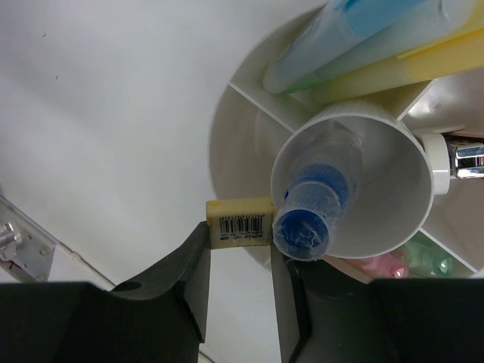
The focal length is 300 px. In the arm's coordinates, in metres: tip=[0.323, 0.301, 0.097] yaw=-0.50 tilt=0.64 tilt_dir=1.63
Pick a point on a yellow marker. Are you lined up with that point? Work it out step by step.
Yellow marker: at (461, 54)
Where the gripper would land, going straight down: (241, 228)
Gap right in the picture ~ 0.078 m
Gap up in the picture ~ 0.077 m
Picture right, in the arm's axes = (cos(yaw), sin(yaw)) = (cos(-0.50), sin(-0.50)) = (0.878, -0.479)
Picture up, in the arm's axes = (-sin(yaw), cos(yaw)) = (0.479, 0.878)
Move = gap right * picture right + gap up * picture up = 0.078 * (0.878, -0.479) + 0.077 * (0.479, 0.878) = (0.105, 0.030) m
New position = tip + move = (0.323, 0.301) + (0.105, 0.030) = (0.428, 0.331) m
Distance to move = sqrt(0.105**2 + 0.030**2) = 0.109 m
Lined up (within 0.02 m)? 0.109 >= 0.02, so no
